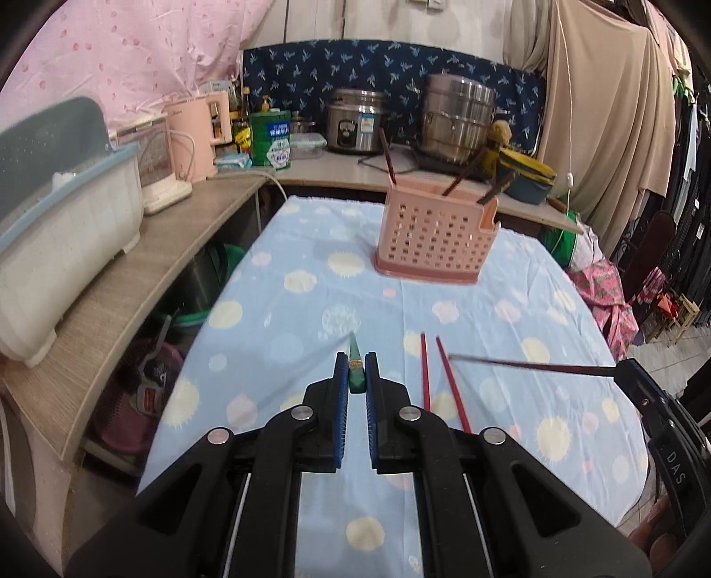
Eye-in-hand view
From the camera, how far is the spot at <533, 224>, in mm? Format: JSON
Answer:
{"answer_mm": 821}
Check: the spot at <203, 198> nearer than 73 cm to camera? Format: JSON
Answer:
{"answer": true}
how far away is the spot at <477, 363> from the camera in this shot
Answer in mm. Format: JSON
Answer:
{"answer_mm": 315}
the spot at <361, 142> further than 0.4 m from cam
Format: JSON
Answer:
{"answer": true}
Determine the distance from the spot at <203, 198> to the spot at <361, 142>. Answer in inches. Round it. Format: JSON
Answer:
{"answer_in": 24}
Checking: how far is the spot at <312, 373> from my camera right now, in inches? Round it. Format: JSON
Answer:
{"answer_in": 11}
